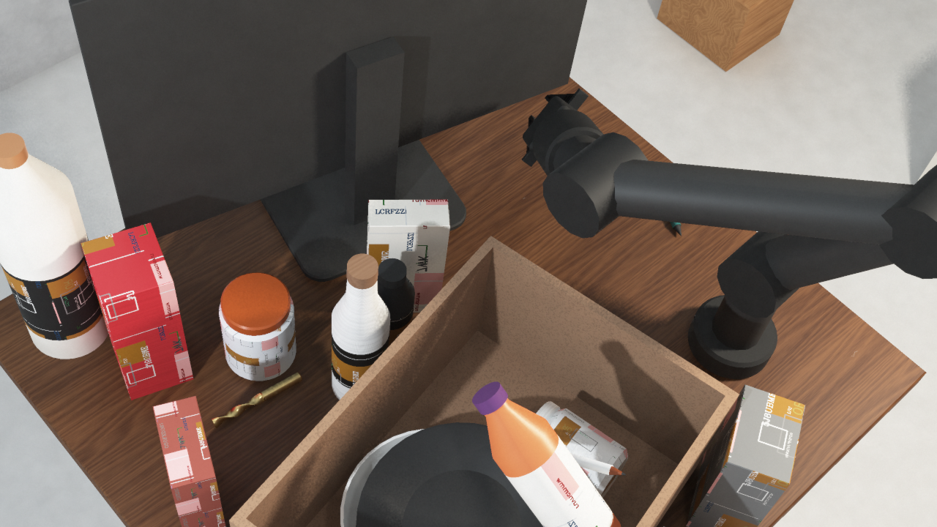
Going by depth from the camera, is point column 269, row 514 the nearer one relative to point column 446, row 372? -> Yes
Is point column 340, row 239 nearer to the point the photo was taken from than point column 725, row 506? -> No
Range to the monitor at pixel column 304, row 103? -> Approximately 1.24m.
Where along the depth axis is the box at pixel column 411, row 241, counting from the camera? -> I'd estimate 1.25m.
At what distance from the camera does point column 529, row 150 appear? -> It's about 1.34m away.
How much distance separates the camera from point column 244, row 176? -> Roughly 1.28m.
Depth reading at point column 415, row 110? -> I'd say 1.35m.
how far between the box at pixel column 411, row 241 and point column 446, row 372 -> Estimated: 0.17m.
